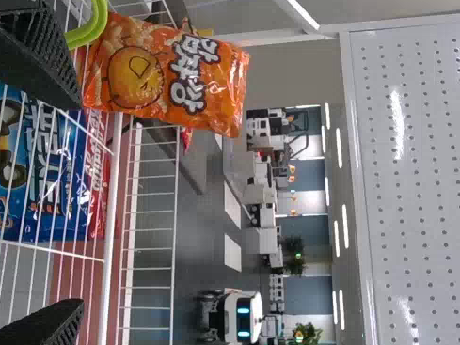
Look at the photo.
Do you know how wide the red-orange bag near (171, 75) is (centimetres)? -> About 13.0 centimetres.
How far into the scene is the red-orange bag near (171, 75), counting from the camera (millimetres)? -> About 495 millimetres.
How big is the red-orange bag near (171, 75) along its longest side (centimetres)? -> About 21.8 centimetres.
